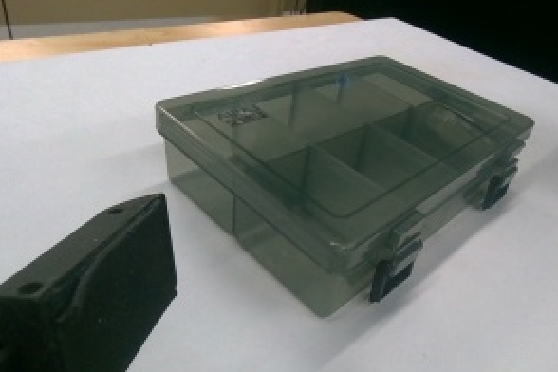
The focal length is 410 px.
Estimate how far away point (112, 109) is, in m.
0.28
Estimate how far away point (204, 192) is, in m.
0.21
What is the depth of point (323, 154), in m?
0.21
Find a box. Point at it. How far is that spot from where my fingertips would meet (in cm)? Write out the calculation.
Where the fingertips would meet: pixel (368, 208), depth ≈ 11.2 cm
Box: pixel (338, 164), depth ≈ 20.1 cm
Ahead = object depth - fingertip depth = 20.1 - 11.2 = 8.9 cm
Right of the fingertips ≈ -0.7 cm
Down from the fingertips ≈ -2.0 cm
Distance = √(ahead² + right² + down²) = √(8.9² + (-0.7)² + (-2.0)²) = 9.1 cm
